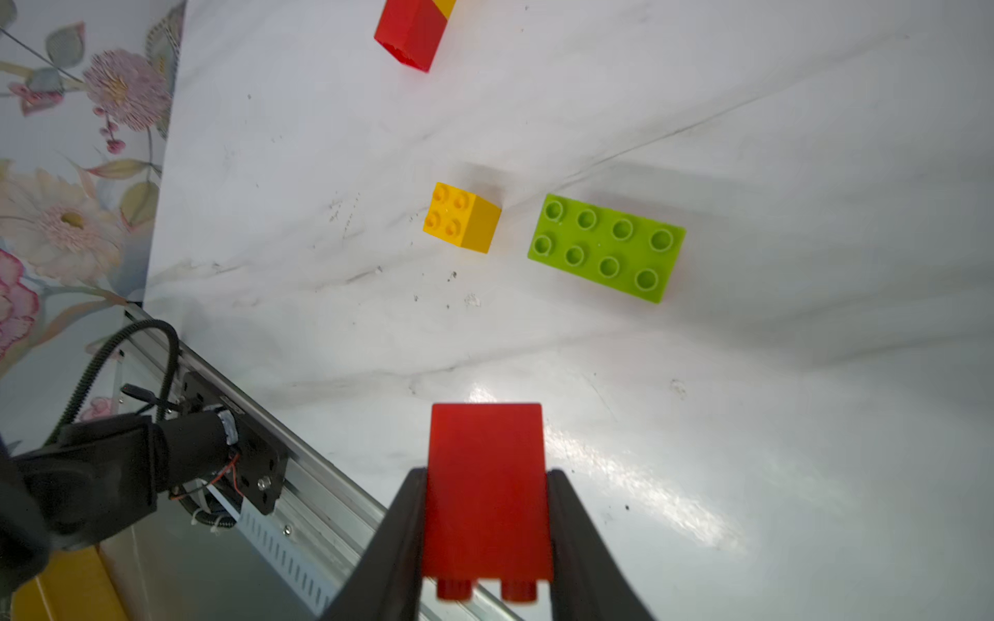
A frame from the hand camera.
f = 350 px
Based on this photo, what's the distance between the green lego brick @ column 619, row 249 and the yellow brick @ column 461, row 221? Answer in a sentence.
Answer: The distance separating the green lego brick @ column 619, row 249 and the yellow brick @ column 461, row 221 is roughly 9.4 centimeters.
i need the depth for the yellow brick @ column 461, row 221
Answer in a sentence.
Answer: The range from the camera to the yellow brick @ column 461, row 221 is 20.8 centimeters.
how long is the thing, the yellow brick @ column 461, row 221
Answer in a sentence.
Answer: At its longest, the yellow brick @ column 461, row 221 measures roughly 4.5 centimeters.
